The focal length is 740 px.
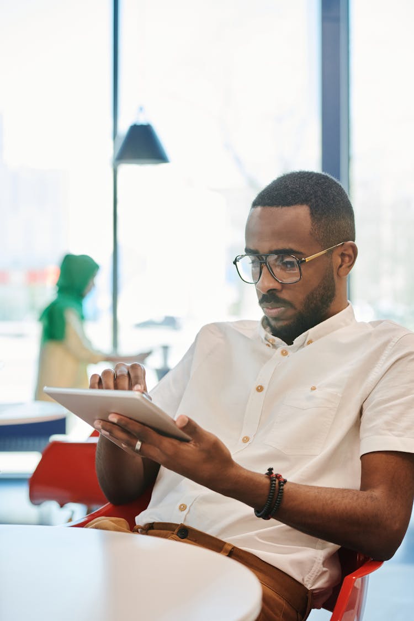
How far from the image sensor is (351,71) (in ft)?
16.7

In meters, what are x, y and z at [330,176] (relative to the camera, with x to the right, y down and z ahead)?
(0.33, -0.36, 2.01)

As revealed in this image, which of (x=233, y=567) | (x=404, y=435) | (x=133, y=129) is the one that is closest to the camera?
(x=233, y=567)

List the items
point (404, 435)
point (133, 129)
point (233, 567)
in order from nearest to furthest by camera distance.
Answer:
point (233, 567) → point (404, 435) → point (133, 129)

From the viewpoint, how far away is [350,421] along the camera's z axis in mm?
1639

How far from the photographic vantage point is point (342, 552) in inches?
67.3

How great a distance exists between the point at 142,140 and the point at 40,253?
119cm

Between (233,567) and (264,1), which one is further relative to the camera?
(264,1)

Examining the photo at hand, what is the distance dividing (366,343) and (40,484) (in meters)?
1.17

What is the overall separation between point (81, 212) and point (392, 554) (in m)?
4.17

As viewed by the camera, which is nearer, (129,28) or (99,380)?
(99,380)

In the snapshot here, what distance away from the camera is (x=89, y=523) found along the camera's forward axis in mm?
1719

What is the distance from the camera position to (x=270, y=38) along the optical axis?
16.8ft

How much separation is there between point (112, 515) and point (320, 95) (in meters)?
3.90

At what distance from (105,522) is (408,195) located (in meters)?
4.05

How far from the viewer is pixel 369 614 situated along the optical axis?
2881mm

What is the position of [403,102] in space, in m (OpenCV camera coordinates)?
(1.34, -1.41, 5.04)

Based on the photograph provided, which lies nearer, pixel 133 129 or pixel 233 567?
pixel 233 567

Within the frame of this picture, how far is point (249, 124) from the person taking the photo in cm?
518

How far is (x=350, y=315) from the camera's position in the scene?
1886 mm

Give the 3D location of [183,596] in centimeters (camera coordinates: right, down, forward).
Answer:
(-3, 41, 107)

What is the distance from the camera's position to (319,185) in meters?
1.90

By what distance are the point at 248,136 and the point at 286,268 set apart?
11.7 feet
